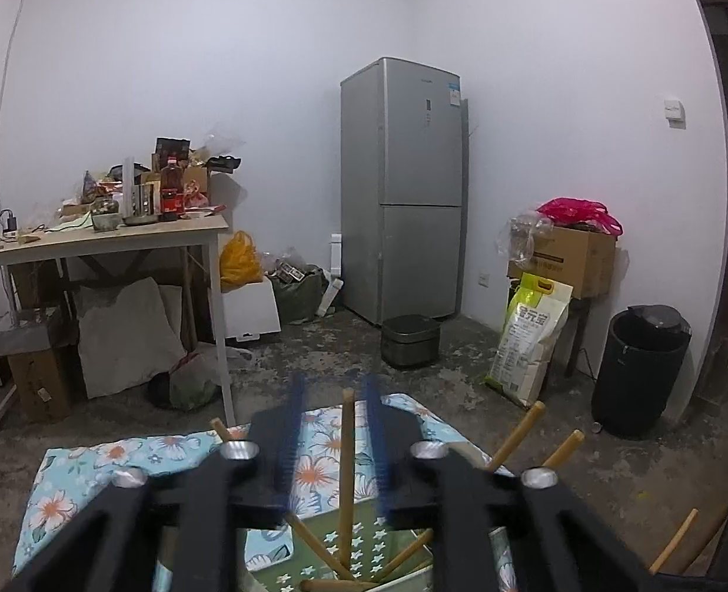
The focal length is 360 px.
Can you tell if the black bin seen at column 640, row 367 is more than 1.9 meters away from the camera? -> no
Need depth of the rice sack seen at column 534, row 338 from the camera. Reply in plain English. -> From the viewpoint of this photo, the rice sack seen at column 534, row 338 is 1.36 meters away.
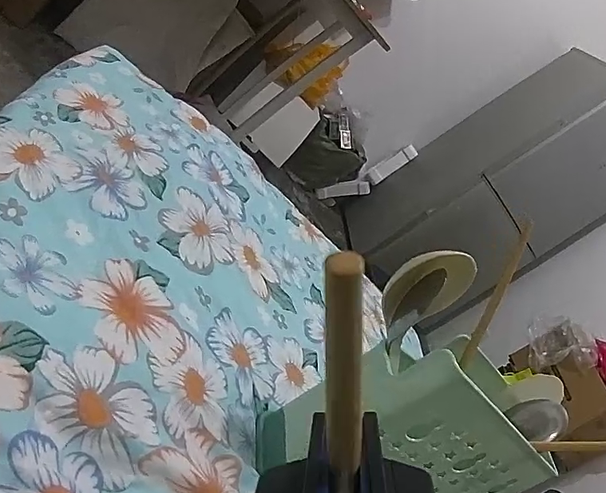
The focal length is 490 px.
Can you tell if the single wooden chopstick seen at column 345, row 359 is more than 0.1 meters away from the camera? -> no
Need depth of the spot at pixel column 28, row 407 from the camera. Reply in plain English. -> From the viewpoint of this photo, the spot at pixel column 28, row 407 is 0.17 meters away.
